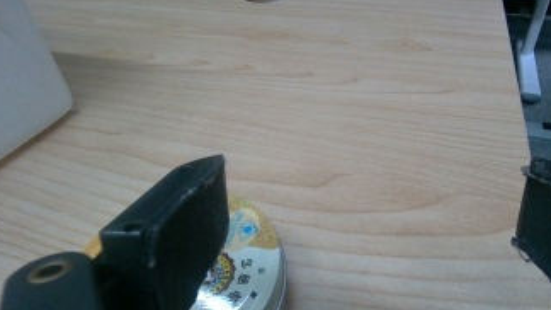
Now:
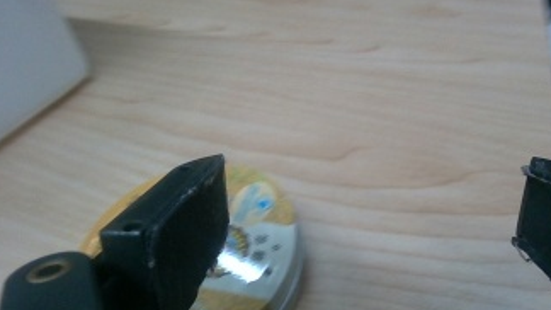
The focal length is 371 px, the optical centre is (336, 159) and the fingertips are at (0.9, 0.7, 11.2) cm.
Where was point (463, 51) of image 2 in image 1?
[436, 83]
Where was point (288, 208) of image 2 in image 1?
[272, 233]
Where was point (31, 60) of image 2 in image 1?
[17, 93]
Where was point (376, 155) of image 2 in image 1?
[356, 182]
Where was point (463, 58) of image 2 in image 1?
[436, 89]
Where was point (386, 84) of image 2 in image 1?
[365, 114]
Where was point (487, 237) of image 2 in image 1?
[463, 256]
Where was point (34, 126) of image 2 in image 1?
[16, 159]
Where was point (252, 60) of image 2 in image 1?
[235, 93]
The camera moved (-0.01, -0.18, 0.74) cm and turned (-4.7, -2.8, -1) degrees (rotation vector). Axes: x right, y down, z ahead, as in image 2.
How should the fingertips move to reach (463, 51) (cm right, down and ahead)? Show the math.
In image 1: (436, 83)
Lens distortion: small
With the camera's turn undone = (436, 83) rotated by (4.7, 2.8, 1) degrees = (460, 51)
Disparity in x = 460 - 463 = -3 px, too small to triangulate
Depth by eye ≈ 23.8 cm
Right of the camera = (x - centre x) * depth / focal length = (463 - 336) * 23.8 / 371 = 8.1 cm
Down from the camera = (y - centre y) * depth / focal length = (51 - 159) * 23.8 / 371 = -6.9 cm
From the fingertips = (right, down, depth) - fingertips = (8.1, -6.9, 23.8) - (0.9, 0.7, 11.2) = (7.2, -7.6, 12.6) cm
Between the fingers? no
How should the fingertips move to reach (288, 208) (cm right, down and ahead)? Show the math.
In image 1: (272, 233)
Lens distortion: small
With the camera's turn undone = (272, 233) rotated by (4.7, 2.8, 1) degrees = (290, 200)
Disparity in y = 200 - 208 = -8 px, too small to triangulate
Depth by eye ≈ 12.4 cm
Right of the camera = (x - centre x) * depth / focal length = (288 - 336) * 12.4 / 371 = -1.6 cm
Down from the camera = (y - centre y) * depth / focal length = (208 - 159) * 12.4 / 371 = 1.6 cm
From the fingertips = (right, down, depth) - fingertips = (-1.6, 1.6, 12.4) - (0.9, 0.7, 11.2) = (-2.5, 0.9, 1.2) cm
Between the fingers? maybe
